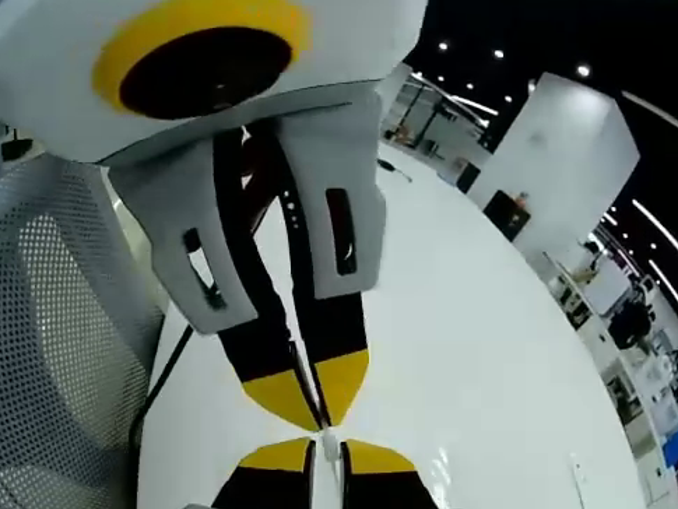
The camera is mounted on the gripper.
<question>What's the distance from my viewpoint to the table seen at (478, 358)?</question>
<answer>approximately 38.7cm</answer>
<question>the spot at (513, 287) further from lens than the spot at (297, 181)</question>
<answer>yes</answer>
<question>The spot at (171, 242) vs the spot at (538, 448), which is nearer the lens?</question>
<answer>the spot at (171, 242)</answer>
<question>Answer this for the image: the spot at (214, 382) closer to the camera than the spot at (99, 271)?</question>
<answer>no</answer>
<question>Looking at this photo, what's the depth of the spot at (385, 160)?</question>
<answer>approximately 116.4cm</answer>
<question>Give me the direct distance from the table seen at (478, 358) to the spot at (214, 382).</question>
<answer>approximately 36.7cm</answer>
